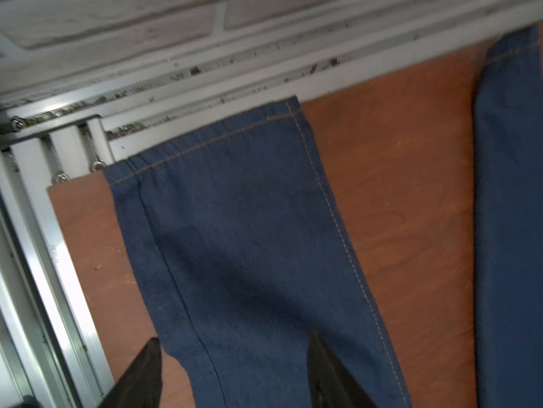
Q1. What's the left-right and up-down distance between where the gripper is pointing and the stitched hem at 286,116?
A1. 0.045 m right, 0.044 m up

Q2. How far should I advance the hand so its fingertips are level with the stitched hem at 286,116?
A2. 0.166 m

